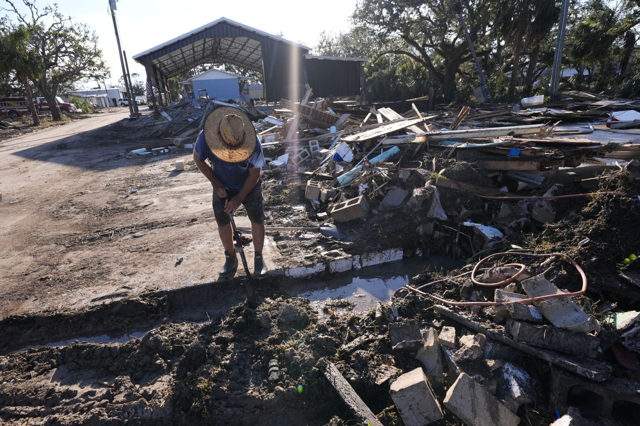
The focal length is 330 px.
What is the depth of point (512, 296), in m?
2.953
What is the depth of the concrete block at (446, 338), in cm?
281.2
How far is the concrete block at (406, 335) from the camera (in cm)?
294.7
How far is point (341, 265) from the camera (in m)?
4.527
